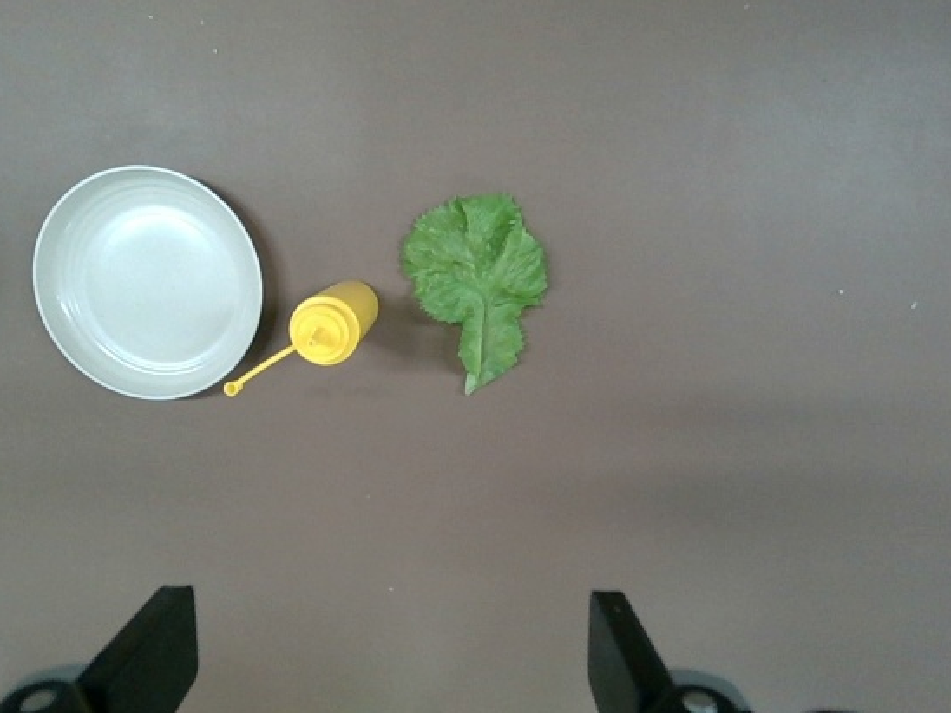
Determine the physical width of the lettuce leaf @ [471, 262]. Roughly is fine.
11 cm.
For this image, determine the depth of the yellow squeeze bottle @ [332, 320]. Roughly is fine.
44 cm.
